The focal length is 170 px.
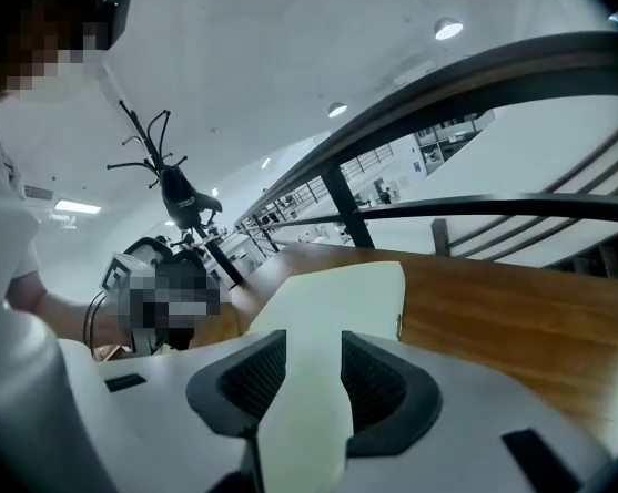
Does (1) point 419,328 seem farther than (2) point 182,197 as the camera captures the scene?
No

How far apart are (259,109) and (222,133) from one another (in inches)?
42.43

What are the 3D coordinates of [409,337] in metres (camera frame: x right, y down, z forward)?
(0.130, 0.117, 0.180)

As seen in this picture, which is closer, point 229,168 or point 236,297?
point 236,297

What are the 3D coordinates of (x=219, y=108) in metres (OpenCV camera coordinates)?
(-2.012, -3.111, 2.883)

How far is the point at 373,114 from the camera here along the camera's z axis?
0.261m

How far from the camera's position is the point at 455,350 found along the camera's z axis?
132 mm

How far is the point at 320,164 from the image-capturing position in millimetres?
465

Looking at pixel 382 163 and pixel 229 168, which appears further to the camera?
pixel 382 163

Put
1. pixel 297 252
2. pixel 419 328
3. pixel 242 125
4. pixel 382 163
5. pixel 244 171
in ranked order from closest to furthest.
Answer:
pixel 419 328
pixel 297 252
pixel 242 125
pixel 244 171
pixel 382 163

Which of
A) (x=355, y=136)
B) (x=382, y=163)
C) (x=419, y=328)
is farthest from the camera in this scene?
(x=382, y=163)

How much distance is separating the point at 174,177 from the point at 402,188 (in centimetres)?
801.7

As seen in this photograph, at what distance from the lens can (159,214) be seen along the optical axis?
3.364m

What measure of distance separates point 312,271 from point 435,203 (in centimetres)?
36.0

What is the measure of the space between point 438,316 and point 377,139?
334 millimetres

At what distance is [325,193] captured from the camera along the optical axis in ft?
18.482

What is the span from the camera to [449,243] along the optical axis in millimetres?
1482

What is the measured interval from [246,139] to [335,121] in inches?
116.56

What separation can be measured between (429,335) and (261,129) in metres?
4.901

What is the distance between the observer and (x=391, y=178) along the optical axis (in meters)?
6.585

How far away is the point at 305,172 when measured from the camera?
541 millimetres

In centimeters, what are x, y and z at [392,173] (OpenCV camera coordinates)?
(357.1, -318.0, 648.1)

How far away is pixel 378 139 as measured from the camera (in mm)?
292
